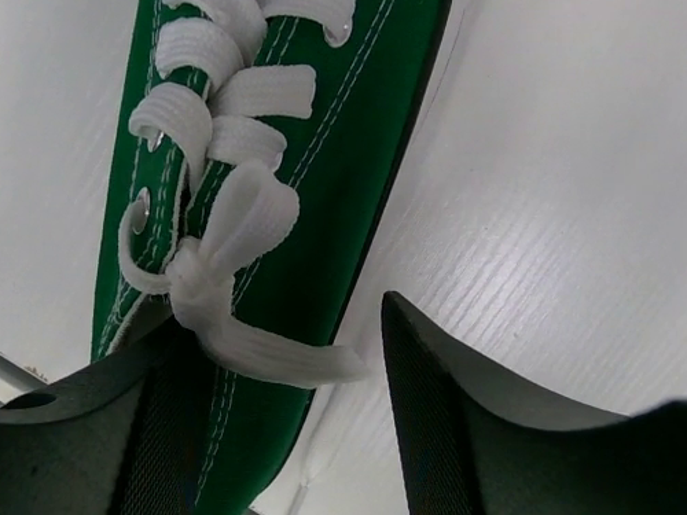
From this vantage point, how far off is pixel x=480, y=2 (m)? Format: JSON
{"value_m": 0.166}
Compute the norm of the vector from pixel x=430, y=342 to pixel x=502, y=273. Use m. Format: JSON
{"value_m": 0.086}
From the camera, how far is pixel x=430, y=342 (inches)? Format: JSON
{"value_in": 4.2}
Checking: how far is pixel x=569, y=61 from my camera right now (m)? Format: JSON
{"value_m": 0.170}
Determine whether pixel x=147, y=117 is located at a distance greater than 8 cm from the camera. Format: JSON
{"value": true}
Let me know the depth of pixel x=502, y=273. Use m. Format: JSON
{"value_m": 0.184}
